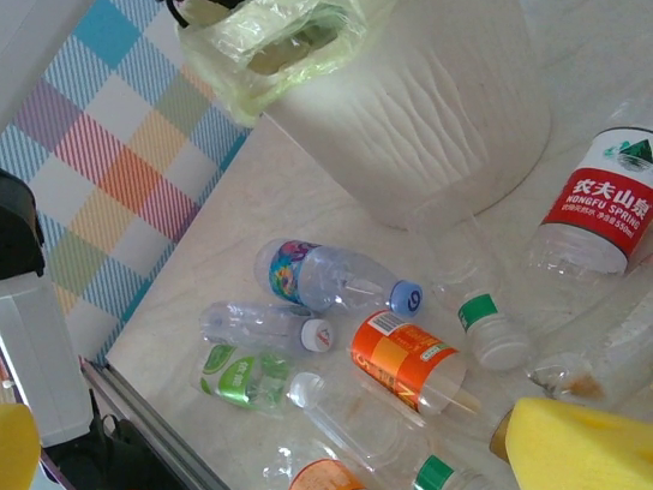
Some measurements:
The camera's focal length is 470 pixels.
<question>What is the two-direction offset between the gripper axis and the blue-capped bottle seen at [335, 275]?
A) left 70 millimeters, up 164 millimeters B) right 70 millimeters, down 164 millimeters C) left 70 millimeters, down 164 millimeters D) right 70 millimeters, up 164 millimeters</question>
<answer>B</answer>
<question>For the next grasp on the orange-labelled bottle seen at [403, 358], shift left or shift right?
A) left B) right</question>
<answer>B</answer>
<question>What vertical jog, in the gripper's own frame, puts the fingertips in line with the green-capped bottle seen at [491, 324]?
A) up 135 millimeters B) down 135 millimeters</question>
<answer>B</answer>
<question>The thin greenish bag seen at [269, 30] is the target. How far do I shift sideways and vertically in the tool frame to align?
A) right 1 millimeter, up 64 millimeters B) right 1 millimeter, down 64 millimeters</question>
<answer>A</answer>
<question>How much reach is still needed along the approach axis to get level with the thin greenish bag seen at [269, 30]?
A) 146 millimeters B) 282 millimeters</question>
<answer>B</answer>
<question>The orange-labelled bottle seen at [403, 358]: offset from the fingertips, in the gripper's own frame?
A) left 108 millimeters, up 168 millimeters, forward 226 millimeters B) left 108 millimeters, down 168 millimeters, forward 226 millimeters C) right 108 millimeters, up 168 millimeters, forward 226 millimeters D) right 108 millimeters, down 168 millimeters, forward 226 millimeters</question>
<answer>D</answer>
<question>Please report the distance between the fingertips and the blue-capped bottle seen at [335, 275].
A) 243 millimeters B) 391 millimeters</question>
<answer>B</answer>
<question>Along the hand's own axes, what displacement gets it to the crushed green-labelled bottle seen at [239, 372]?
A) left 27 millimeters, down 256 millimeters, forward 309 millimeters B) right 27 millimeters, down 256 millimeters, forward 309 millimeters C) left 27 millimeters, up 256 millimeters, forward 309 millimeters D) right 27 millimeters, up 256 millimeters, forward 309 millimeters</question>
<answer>A</answer>
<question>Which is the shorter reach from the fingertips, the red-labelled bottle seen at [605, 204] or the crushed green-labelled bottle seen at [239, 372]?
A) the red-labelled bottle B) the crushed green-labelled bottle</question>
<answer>A</answer>
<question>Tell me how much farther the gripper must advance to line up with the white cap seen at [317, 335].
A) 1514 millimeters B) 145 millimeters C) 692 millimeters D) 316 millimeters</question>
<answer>D</answer>
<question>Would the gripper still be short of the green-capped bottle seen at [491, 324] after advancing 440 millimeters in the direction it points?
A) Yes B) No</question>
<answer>B</answer>
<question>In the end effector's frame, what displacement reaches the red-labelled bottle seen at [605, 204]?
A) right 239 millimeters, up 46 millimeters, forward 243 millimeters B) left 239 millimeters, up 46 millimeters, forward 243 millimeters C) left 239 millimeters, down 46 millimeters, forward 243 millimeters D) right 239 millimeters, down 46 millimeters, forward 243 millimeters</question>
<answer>D</answer>
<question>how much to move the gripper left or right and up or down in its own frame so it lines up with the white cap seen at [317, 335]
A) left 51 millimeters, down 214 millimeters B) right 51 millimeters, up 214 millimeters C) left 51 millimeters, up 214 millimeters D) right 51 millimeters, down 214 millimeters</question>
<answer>D</answer>
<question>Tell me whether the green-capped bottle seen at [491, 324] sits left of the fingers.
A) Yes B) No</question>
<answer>B</answer>
